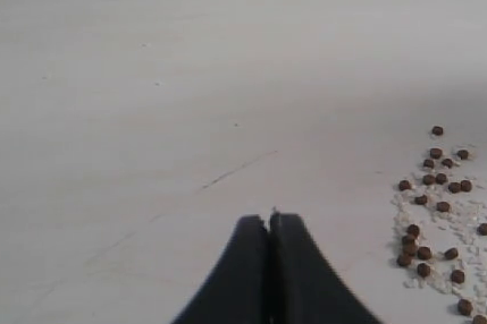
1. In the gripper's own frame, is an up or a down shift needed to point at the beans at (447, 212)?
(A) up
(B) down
B
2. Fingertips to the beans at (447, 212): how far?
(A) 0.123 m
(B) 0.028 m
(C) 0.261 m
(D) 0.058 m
C
